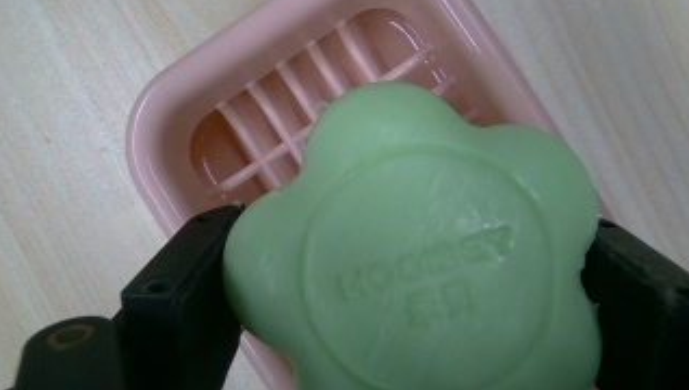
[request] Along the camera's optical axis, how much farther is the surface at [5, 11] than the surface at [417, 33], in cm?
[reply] 2.9 centimeters
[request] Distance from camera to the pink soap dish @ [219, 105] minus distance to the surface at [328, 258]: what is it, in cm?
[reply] 4.2 centimeters
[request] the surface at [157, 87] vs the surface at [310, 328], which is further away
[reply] the surface at [157, 87]
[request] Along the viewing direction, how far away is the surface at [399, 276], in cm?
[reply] 6.8 centimeters
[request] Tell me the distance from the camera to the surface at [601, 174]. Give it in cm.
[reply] 13.4 centimeters
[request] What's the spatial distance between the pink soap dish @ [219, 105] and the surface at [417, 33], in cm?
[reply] 4.9 centimeters
